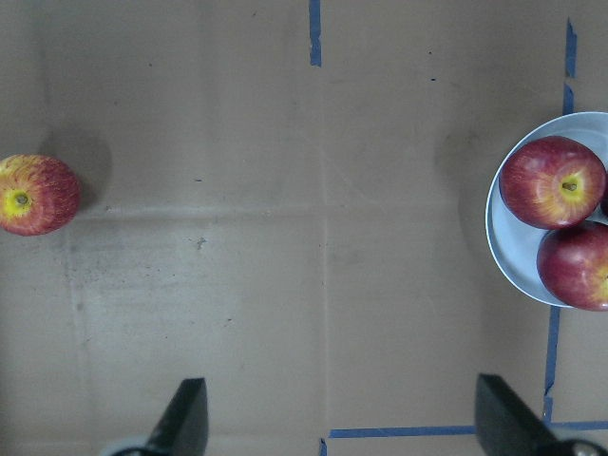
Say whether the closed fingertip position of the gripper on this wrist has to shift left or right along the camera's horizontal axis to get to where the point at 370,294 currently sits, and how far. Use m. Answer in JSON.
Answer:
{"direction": "right", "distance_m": 0.050}

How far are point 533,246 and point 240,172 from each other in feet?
0.945

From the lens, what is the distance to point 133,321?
0.437 metres

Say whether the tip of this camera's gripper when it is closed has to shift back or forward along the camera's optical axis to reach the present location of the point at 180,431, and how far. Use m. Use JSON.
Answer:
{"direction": "back", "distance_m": 0.044}

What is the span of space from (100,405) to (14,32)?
36.7 centimetres

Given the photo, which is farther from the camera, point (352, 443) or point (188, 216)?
point (352, 443)

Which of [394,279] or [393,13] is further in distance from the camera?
[394,279]

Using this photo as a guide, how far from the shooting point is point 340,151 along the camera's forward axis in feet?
1.354

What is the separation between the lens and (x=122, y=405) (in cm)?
45.1

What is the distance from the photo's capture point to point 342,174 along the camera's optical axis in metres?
0.416

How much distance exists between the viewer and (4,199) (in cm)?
35.5

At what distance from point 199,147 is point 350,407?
30.2 centimetres

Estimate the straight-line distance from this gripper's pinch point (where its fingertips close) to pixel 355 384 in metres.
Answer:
0.311

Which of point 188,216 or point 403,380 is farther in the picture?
point 403,380

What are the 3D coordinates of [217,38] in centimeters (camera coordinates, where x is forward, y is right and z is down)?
(39.6, -8.4, -16.8)

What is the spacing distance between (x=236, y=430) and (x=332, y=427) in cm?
10.1

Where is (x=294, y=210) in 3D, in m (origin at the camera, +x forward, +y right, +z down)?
(0.421, -0.014, -0.014)

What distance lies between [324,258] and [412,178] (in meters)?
0.115

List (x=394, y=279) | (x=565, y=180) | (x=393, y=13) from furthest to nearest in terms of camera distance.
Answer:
(x=394, y=279) → (x=393, y=13) → (x=565, y=180)

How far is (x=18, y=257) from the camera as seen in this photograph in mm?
425

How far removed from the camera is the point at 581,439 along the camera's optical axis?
0.462 metres

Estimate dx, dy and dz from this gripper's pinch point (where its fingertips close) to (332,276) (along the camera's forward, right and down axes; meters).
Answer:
(0.272, 0.012, -0.009)

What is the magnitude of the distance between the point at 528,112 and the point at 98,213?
0.417 metres

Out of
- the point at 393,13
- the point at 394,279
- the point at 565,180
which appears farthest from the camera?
the point at 394,279

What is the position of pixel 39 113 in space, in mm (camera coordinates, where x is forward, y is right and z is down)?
(405, -250, -103)

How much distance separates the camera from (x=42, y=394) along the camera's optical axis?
44.8 cm

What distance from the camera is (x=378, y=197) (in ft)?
1.378
